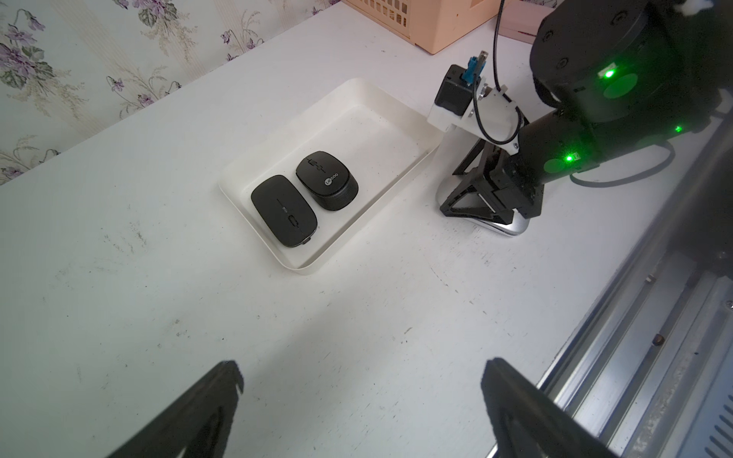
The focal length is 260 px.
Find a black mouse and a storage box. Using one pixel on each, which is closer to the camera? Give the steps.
Black mouse: at (286, 212), depth ≈ 33.2 cm
Storage box: at (431, 23), depth ≈ 45.2 cm
Comparison: 33.2 < 45.2
Closer to the camera: black mouse
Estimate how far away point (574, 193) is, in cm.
34.1
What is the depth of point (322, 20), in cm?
57.4
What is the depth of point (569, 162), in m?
0.220
